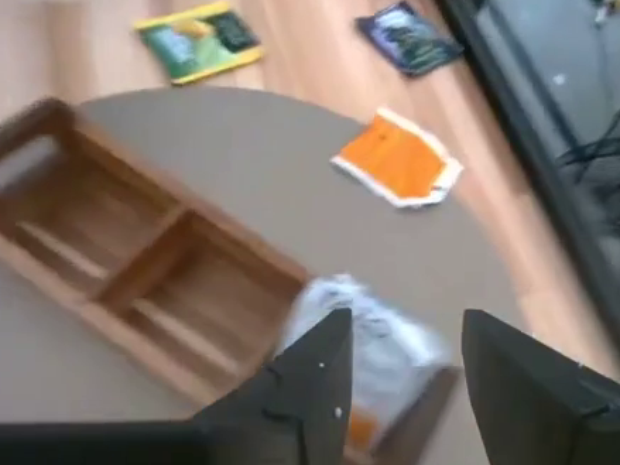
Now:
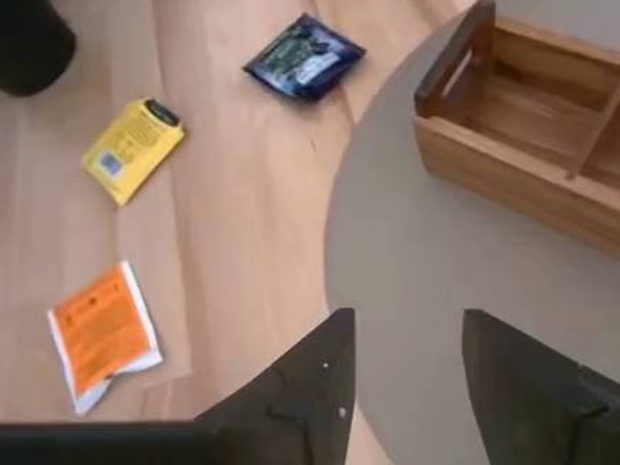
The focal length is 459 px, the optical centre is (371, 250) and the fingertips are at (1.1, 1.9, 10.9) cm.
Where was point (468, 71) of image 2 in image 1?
[44, 164]
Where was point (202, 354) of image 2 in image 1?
out of view
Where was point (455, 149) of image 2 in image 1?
out of view
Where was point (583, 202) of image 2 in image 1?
[95, 328]
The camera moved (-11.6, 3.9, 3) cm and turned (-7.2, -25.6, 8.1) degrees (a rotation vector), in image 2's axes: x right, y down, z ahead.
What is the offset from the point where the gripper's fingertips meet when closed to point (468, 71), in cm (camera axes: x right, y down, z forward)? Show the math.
Same point in image 1: (44, 164)
Lens distortion: small
Corrected for the turn = (44, 164) rotated by (7.2, 25.6, -8.1) degrees = (276, 150)
Disparity in x = 276 - 468 = -192 px
Pixels from centre = 276 - 371 = -95 px
Depth = (focal length · move right - pixels from centre · move ahead) / disparity = (459 · (-11.6) - (-95) · 3) / (-192) = (-5324.4 - (-285)) / (-192) = -5039.4 / (-192) = 26.2 cm
Right of the camera = (x - centre x) · depth / focal length = (468 - 371) · 26.2 / 459 = 5.5 cm
Down from the camera = (y - centre y) · depth / focal length = (71 - 250) · 26.2 / 459 = -10.2 cm
Offset = (right, down, depth) - fingertips = (5.5, -10.2, 26.2) - (1.1, 1.9, 10.9) = (4.4, -12.1, 15.3) cm
Would the fingertips close on that exact spot? no
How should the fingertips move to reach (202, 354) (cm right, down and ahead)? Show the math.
Same point in image 1: out of view, so can't triangulate
Depth ≈ 27.6 cm
Right of the camera = (x - centre x) · depth / focal length = (202 - 371) · 27.6 / 459 = -10.2 cm
Down from the camera = (y - centre y) · depth / focal length = (354 - 250) · 27.6 / 459 = 6.3 cm
Offset = (right, down, depth) - fingertips = (-10.2, 6.3, 27.6) - (1.1, 1.9, 10.9) = (-11.3, 4.4, 16.7) cm
Would the fingertips close on that exact spot? no
